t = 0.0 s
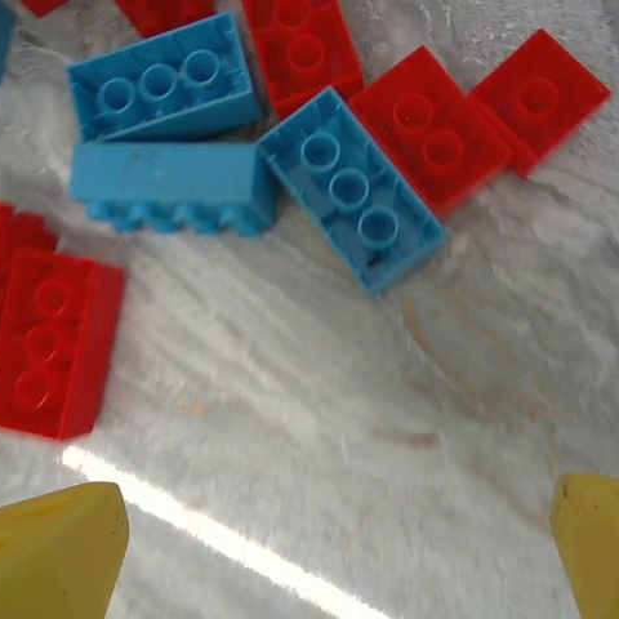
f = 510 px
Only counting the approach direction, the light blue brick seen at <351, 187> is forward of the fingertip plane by 0.10 m.
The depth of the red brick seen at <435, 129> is 0.16 m.
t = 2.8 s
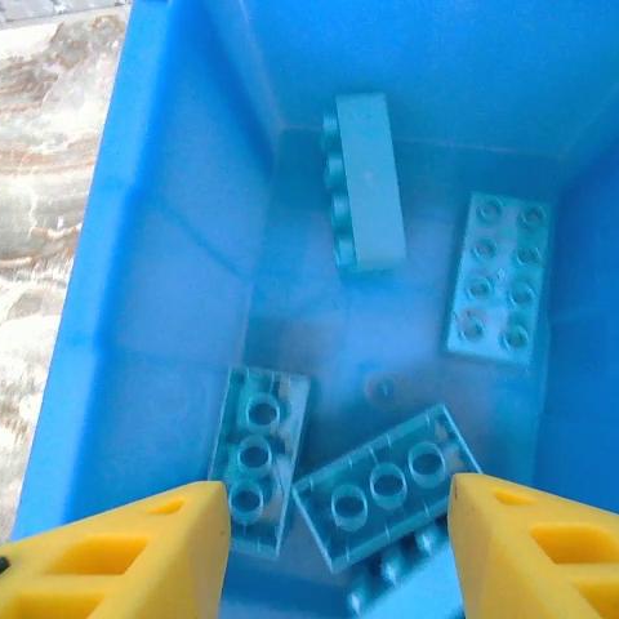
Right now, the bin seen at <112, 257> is 0.07 m from the gripper tips.
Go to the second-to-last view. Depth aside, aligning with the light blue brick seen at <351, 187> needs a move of 0.01 m right and 0.04 m up.
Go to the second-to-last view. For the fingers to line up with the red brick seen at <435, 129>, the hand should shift 0.03 m right.
